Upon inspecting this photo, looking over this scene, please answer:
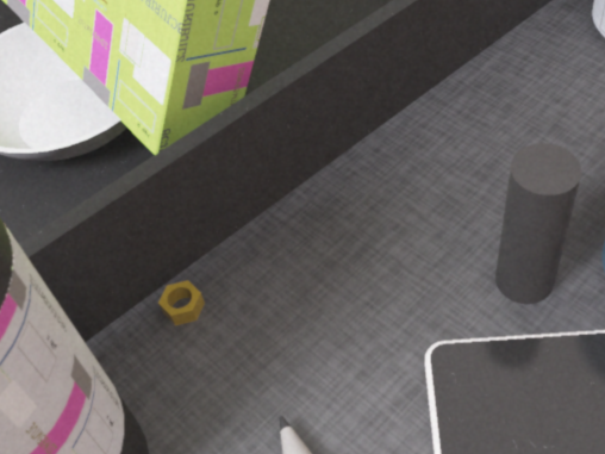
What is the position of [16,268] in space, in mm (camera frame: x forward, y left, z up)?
(249, 89, -13)

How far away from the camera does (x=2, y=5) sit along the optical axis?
60.2 centimetres

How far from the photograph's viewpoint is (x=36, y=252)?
354 mm

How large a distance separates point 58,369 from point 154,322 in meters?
0.141

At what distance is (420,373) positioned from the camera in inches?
14.85

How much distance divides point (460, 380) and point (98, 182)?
9.72 inches

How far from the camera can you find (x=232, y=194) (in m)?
0.424

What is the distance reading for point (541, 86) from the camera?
49.0 centimetres

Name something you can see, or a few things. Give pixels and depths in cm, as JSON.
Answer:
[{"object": "cylinder", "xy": [536, 221], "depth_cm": 34.1}, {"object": "nut", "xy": [178, 294], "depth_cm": 41.8}, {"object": "phone", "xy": [597, 409], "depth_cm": 34.6}]

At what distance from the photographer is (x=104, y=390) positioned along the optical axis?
1.040 ft

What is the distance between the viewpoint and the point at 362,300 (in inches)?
16.01

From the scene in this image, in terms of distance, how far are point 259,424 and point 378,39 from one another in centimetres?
21.6

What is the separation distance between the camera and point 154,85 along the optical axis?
1.307 ft

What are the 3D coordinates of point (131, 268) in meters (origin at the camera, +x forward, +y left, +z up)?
(0.403, 0.086, -0.021)
